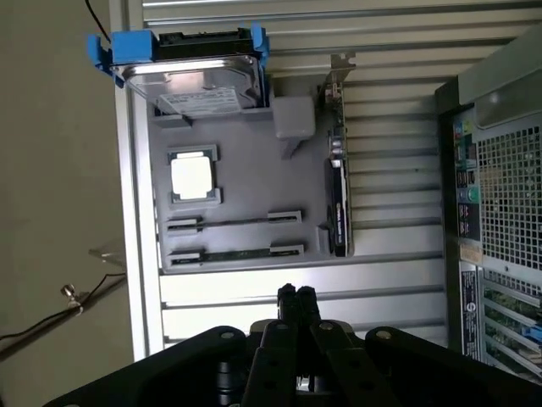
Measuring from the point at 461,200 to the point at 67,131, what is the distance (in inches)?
52.15

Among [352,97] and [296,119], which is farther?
[352,97]

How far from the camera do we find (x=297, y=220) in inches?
13.69

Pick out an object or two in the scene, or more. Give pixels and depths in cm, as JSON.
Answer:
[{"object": "grey tray", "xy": [246, 191], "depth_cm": 36.6}]

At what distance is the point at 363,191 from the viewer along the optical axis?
37.8 centimetres

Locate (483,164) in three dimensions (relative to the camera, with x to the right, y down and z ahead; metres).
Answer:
(0.201, -0.040, 0.312)

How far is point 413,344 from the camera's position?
0.097 m

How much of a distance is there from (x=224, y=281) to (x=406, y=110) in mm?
281

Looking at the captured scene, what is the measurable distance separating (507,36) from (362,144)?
200mm

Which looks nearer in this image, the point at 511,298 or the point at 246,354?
the point at 246,354

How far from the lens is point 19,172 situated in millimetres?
1236

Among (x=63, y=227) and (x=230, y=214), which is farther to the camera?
(x=63, y=227)

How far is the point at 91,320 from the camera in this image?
1246 millimetres

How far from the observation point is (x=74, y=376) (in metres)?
1.252

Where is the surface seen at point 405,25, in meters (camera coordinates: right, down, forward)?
(0.151, -0.203, 0.370)

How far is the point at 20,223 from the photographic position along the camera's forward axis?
123.8cm

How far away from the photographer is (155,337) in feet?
1.248

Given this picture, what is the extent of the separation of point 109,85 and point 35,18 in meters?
0.370
